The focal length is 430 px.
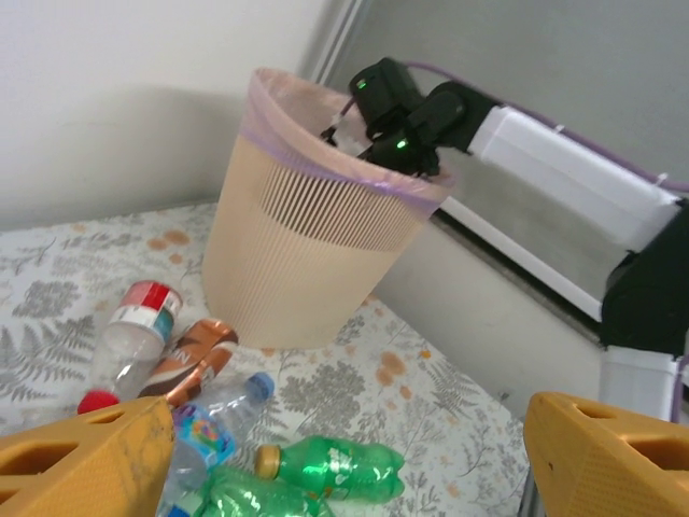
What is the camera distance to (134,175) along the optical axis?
698mm

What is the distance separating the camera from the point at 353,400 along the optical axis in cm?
58.0

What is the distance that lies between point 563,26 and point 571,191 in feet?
1.430

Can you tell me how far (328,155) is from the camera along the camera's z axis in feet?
1.311

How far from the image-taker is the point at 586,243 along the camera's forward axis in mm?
712

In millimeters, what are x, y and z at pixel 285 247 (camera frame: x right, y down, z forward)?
(-60, -13, 470)

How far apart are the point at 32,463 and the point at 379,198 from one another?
39.9 centimetres

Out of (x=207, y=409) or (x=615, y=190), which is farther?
(x=207, y=409)

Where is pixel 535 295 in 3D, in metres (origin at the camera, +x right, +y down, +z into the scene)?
(0.365, 0.069, 0.786)

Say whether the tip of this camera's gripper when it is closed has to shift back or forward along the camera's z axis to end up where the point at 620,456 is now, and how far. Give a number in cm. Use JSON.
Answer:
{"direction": "back", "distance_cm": 3.0}

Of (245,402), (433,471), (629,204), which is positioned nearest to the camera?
(629,204)

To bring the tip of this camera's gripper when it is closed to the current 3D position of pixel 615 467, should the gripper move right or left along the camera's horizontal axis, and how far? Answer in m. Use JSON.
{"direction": "right", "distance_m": 0.040}

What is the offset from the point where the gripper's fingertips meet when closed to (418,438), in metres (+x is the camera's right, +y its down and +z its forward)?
(0.106, 0.212, 0.485)

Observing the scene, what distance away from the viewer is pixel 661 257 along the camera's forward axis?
33.4 cm

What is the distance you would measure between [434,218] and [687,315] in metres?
0.550

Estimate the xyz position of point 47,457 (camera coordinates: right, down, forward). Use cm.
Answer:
(-5.0, 3.4, 7.2)

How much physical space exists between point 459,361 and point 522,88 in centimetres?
54.7

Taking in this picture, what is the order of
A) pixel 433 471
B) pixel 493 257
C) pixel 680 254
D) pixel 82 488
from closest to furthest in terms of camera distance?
pixel 82 488 < pixel 680 254 < pixel 433 471 < pixel 493 257

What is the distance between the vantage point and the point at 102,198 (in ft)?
2.222

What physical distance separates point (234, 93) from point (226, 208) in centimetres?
33.4

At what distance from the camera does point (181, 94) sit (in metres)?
0.672

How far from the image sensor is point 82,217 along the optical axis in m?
0.667

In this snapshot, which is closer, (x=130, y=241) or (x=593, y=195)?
(x=593, y=195)

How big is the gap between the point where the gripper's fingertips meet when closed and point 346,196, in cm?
35.3

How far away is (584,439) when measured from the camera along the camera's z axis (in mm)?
72

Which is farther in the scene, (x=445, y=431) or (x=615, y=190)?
(x=445, y=431)

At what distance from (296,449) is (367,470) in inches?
3.03
